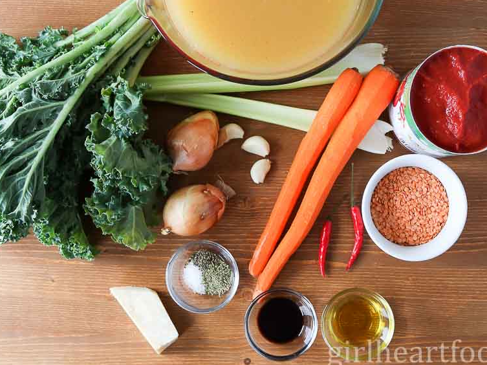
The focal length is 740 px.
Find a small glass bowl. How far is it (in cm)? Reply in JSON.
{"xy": [189, 294], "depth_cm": 76.0}
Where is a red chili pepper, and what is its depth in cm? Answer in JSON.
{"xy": [357, 226], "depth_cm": 75.8}
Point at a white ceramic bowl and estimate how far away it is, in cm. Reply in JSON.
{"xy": [451, 219], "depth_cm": 74.0}
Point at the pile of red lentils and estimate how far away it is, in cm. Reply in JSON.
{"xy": [409, 206], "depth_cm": 75.0}
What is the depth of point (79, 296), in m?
0.772
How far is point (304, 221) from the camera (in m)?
0.756
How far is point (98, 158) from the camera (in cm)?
67.2
